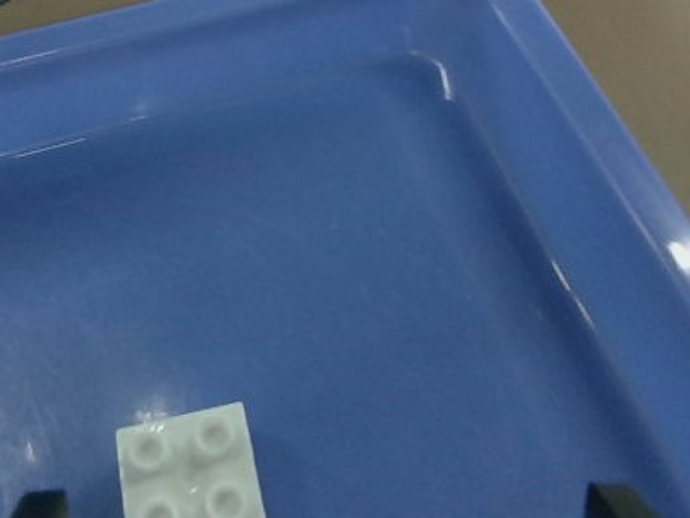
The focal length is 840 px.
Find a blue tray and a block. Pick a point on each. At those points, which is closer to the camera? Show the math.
Blue tray: pixel (338, 195), depth ≈ 26.3 cm
Block: pixel (189, 484), depth ≈ 19.7 cm
Comparison: 19.7 < 26.3
Answer: block
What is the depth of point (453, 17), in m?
0.28
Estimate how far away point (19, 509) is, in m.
0.14
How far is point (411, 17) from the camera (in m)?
0.28
